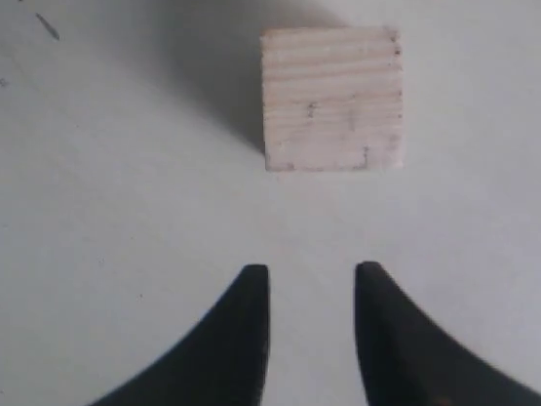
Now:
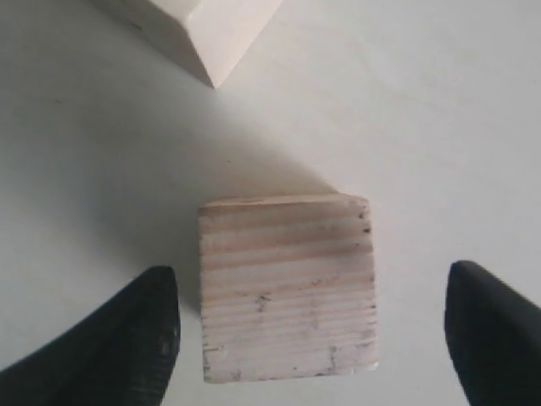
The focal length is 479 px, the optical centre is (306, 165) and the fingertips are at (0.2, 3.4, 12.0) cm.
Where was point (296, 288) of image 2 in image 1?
[338, 99]
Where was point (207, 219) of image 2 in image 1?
[266, 39]
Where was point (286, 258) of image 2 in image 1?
[330, 74]
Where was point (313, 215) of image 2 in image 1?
[353, 38]
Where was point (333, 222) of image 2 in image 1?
[370, 44]
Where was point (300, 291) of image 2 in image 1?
[342, 101]
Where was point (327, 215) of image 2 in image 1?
[364, 38]
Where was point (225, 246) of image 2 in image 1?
[282, 62]
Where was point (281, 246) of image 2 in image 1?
[326, 64]
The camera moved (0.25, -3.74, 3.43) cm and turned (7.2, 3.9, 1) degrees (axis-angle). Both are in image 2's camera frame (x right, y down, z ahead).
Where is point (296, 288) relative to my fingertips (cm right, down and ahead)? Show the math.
In image 1: (338, 99)
Lens distortion: small
Corrected for the turn = (338, 99) rotated by (-7.2, -3.9, -1) degrees = (305, 159)
Shift in y = 159 - 288 = -129 px
Pixels from centre = 159 - 165 = -6 px
Depth = (focal length · move down - pixels from centre · move ahead) / shift = (479 · (-3.74) - (-6) · 3.43) / (-129) = (-1791.46 - (-20.58)) / (-129) = -1770.88 / (-129) = 13.7 cm
Right of the camera = (x - centre x) · depth / focal length = (296 - 306) · 13.7 / 479 = -0.3 cm
Down from the camera = (y - centre y) · depth / focal length = (288 - 165) · 13.7 / 479 = 3.5 cm
From the fingertips = (right, down, depth) - fingertips = (-0.3, 3.5, 13.7) - (0.2, 3.4, 12.0) = (-0.5, 0.1, 1.7) cm
Between the fingers? no
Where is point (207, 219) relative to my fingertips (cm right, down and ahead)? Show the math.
In image 1: (266, 39)
Lens distortion: small
Corrected for the turn = (266, 39) rotated by (-7.2, -3.9, -1) degrees = (233, 102)
Shift in y = 102 - 219 = -117 px
Pixels from centre = 102 - 165 = -63 px
Depth = (focal length · move down - pixels from centre · move ahead) / shift = (479 · (-3.74) - (-63) · 3.43) / (-117) = (-1791.46 - (-216.09)) / (-117) = -1575.37 / (-117) = 13.5 cm
Right of the camera = (x - centre x) · depth / focal length = (207 - 306) · 13.5 / 479 = -2.8 cm
Down from the camera = (y - centre y) · depth / focal length = (219 - 165) · 13.5 / 479 = 1.5 cm
From the fingertips = (right, down, depth) - fingertips = (-2.8, 1.5, 13.5) - (0.2, 3.4, 12.0) = (-3.0, -1.9, 1.5) cm
Between the fingers? no
